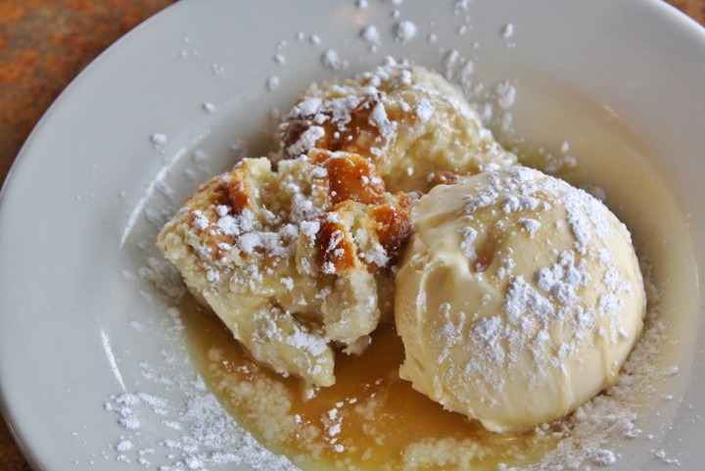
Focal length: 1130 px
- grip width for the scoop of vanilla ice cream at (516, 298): 65 millimeters
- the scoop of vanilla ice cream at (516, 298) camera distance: 275 millimeters
